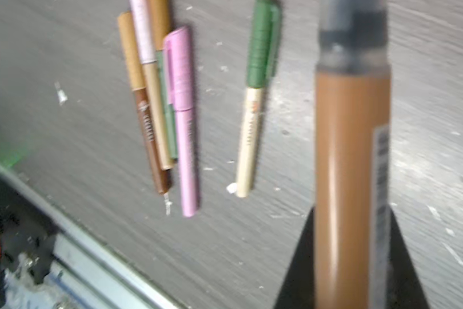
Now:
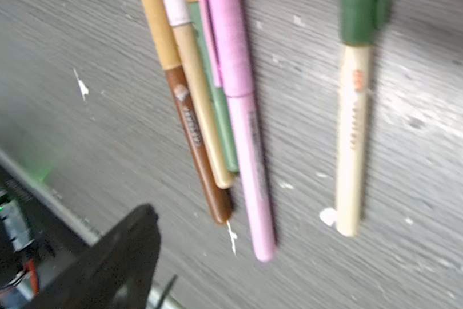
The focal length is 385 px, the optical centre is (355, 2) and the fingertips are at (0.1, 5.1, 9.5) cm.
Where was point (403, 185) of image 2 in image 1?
[276, 168]
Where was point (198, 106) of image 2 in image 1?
[154, 115]
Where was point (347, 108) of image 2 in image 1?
[246, 121]
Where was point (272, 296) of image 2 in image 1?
[192, 243]
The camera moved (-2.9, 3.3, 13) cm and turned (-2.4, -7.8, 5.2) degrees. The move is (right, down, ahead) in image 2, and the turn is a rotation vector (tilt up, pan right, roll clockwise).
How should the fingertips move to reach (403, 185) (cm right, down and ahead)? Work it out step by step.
Same point in image 1: (276, 168)
Lens distortion: small
Corrected for the turn = (276, 168) rotated by (2.4, 7.8, -5.2) degrees = (344, 151)
Shift in x = 344 - 403 = -59 px
Pixels from centre = 344 - 355 = -11 px
Depth = (focal length * move right - pixels from centre * move ahead) / shift = (385 * (-2.9) - (-11) * 13) / (-59) = (-1116.5 - (-143)) / (-59) = -973.5 / (-59) = 16.5 cm
Right of the camera ≈ 2.1 cm
Down from the camera ≈ 7.4 cm
Offset = (right, down, depth) - fingertips = (2.1, 7.4, 16.5) - (0.1, 5.1, 9.5) = (2.0, 2.3, 7.0) cm
Between the fingers? no
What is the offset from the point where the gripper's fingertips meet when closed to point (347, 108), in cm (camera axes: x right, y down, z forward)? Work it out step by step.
Same point in image 1: (246, 121)
Lens distortion: small, but non-square pixels can throw off triangulation
Depth ≈ 15.3 cm
Right of the camera ≈ -0.3 cm
Down from the camera ≈ 3.9 cm
Offset = (right, down, depth) - fingertips = (-0.3, 3.9, 15.3) - (0.1, 5.1, 9.5) = (-0.4, -1.2, 5.8) cm
Between the fingers? no
